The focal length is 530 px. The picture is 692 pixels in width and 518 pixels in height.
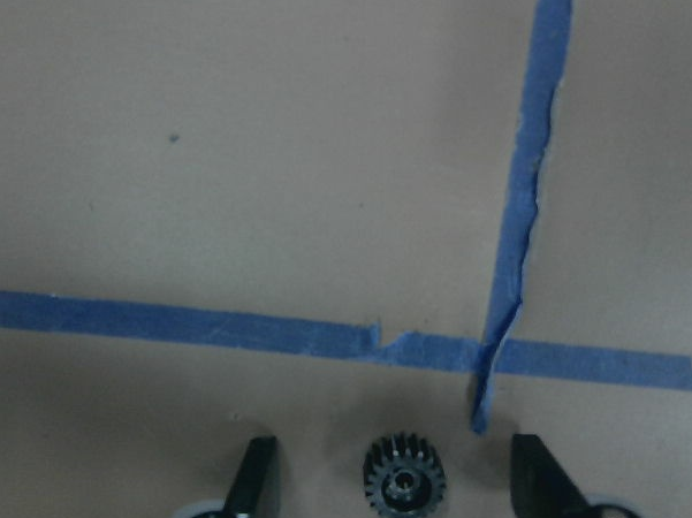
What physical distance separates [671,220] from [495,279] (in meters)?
0.05

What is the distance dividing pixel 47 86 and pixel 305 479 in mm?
125

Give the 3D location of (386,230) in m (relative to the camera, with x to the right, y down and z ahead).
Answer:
(0.011, -0.008, 0.142)

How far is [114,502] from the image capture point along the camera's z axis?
0.15m

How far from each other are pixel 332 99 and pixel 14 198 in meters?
0.09

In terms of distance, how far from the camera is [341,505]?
5.96 inches

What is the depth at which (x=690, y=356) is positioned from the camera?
14.9cm

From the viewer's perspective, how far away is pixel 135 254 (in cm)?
14.2

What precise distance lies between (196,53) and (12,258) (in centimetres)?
7.2

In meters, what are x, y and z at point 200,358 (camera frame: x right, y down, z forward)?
(-0.039, 0.027, 0.145)

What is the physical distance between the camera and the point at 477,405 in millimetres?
149

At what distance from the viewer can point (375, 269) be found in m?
0.14

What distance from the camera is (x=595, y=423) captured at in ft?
0.49

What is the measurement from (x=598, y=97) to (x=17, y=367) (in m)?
0.17

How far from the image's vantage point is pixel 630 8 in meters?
0.14

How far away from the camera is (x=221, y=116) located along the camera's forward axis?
138 millimetres

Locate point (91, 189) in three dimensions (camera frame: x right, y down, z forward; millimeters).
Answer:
(-66, -18, 140)

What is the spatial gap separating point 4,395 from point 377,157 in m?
0.12
